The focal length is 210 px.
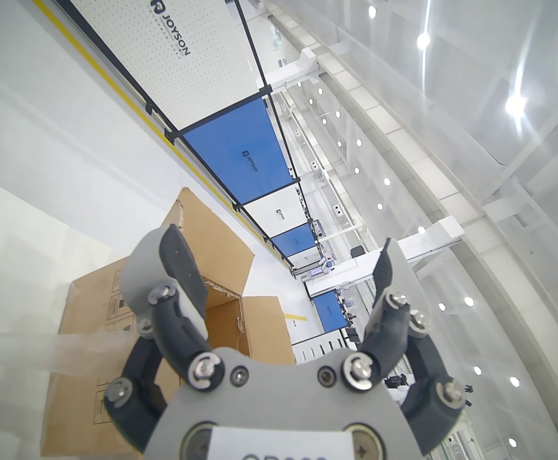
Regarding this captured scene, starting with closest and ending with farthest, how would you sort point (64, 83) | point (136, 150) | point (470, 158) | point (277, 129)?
point (64, 83)
point (136, 150)
point (277, 129)
point (470, 158)

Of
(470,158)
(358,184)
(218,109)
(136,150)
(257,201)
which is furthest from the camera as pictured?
(358,184)

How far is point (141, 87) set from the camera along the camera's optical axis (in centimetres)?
172.5

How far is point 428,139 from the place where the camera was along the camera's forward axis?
6.020m

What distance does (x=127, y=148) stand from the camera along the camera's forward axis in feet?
4.802

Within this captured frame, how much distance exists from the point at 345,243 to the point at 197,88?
660.7 centimetres

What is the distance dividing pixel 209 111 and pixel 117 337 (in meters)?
2.333

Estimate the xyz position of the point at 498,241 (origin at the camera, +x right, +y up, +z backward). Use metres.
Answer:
(5.608, -0.313, -5.065)

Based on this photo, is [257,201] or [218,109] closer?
[218,109]

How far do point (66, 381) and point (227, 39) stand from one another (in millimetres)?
2242

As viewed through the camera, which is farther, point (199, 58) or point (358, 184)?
point (358, 184)

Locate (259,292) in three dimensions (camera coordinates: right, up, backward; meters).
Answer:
(-0.364, -0.928, -3.108)

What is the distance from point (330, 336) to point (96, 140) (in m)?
3.310

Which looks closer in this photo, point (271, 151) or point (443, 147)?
point (271, 151)

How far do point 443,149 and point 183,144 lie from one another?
675.7 cm

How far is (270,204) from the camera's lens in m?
3.641

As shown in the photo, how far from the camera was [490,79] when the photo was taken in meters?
3.773

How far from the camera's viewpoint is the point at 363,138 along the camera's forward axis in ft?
24.668

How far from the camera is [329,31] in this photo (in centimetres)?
704.3

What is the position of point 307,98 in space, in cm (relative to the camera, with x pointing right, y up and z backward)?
(98.1, 539.7, -836.5)

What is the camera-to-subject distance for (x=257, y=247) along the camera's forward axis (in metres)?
3.856

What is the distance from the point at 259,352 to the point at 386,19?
8107mm

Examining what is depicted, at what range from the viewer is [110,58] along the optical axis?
4.864 feet
